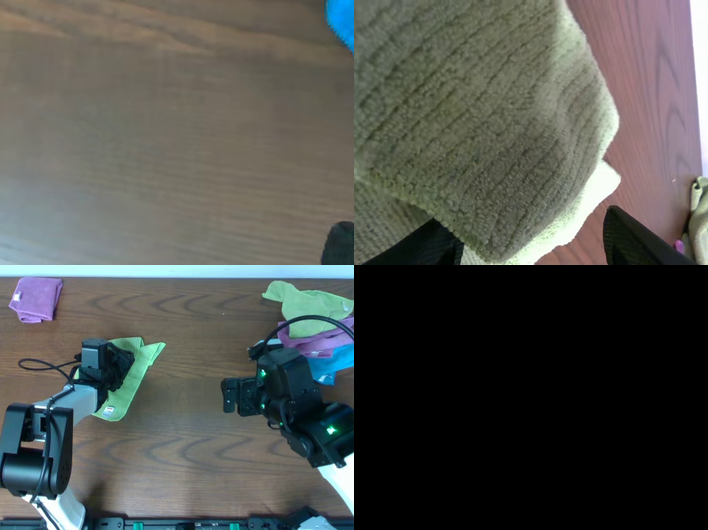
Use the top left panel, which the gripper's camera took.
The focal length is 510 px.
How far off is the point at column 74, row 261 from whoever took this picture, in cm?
34.5
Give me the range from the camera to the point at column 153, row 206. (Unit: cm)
35.3
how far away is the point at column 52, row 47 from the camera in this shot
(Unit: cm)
36.4
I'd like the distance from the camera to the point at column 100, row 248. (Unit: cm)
34.7
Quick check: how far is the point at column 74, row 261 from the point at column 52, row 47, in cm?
15.2
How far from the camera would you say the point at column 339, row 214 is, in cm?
36.1
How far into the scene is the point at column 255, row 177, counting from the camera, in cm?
36.0
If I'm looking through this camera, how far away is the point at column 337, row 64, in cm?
37.5
